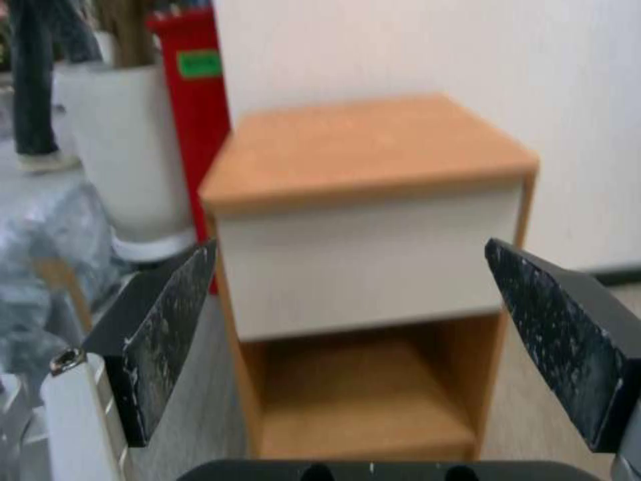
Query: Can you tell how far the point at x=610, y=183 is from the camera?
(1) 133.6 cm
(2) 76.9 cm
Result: 2
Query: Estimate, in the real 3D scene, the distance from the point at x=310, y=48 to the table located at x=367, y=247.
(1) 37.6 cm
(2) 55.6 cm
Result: 1
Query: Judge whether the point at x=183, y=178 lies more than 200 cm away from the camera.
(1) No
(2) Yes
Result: 1
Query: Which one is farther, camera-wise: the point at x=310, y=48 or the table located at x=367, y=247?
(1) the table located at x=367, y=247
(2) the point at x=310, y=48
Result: 2
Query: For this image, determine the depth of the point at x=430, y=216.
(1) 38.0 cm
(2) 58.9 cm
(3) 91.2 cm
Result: 1
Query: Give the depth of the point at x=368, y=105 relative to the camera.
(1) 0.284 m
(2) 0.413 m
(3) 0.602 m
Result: 3
